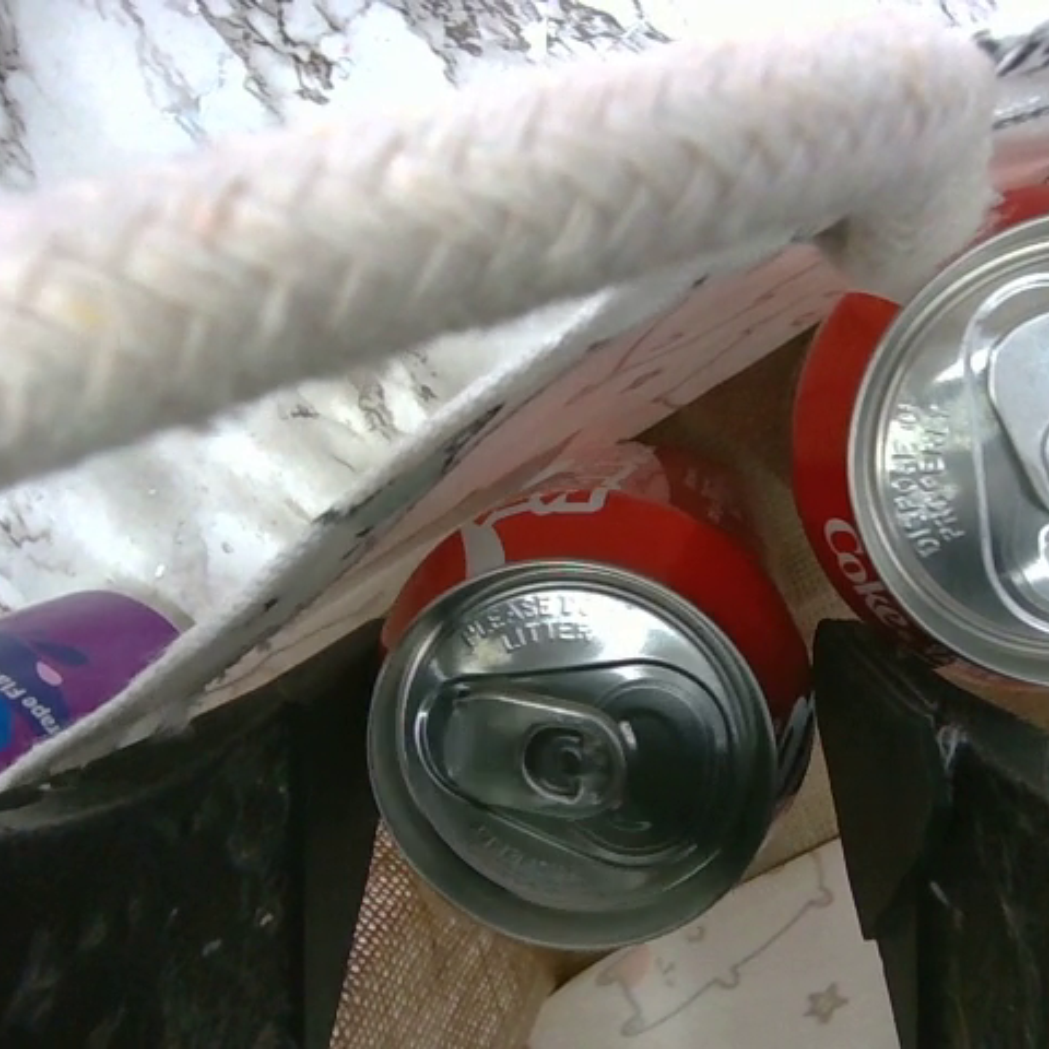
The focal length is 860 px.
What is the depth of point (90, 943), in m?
0.063
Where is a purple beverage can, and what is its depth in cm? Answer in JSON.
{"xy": [36, 667], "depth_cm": 20.0}
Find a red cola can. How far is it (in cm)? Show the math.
Location: (593, 722)
Edges: (496, 508), (681, 926)
Size in the image = √((681 − 496)² + (926 − 508)²) = 457 px
True size ≈ 6.2 cm
Depth = focal length × true size / size in the image = 860 × 6.2 / 457 = 11.7 cm
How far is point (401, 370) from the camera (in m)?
0.226
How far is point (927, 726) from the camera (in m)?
0.095
